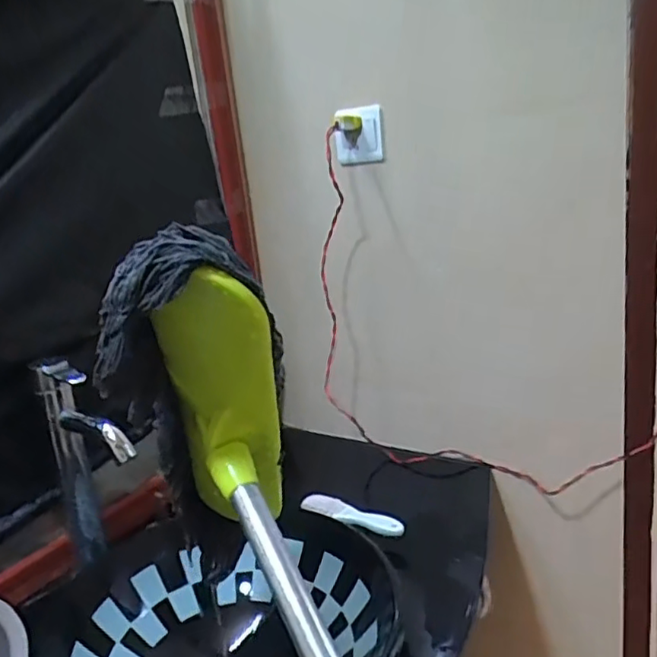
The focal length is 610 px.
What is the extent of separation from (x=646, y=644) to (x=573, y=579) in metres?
0.171

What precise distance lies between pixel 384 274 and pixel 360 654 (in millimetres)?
581

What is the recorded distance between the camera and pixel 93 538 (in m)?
0.817

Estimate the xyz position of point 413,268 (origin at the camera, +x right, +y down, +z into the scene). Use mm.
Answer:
(145, -102, 1048)

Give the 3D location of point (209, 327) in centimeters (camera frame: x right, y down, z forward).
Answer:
(-8.5, -0.1, 43.9)

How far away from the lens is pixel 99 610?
767 millimetres

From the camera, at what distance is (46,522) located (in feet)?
2.732

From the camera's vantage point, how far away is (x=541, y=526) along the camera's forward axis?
1004 mm

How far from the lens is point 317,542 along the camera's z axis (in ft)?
2.775

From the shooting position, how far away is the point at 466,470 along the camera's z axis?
1.018 m

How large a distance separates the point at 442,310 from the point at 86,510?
699 millimetres

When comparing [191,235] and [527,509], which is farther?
[527,509]

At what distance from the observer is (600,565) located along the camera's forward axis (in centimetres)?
101.3

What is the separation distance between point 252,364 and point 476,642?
894mm

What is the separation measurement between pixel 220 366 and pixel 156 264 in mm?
101

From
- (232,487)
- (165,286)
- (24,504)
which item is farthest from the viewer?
(24,504)

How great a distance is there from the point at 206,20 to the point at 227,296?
745 mm

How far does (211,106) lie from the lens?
40.14 inches

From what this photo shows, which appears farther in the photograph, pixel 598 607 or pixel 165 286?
pixel 598 607

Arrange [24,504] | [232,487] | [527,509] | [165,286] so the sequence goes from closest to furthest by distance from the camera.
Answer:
1. [165,286]
2. [232,487]
3. [24,504]
4. [527,509]

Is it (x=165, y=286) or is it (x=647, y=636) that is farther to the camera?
(x=647, y=636)

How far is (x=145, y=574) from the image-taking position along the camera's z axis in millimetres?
827

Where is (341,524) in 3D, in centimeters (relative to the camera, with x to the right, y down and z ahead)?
(1.8, 26.9, 84.4)
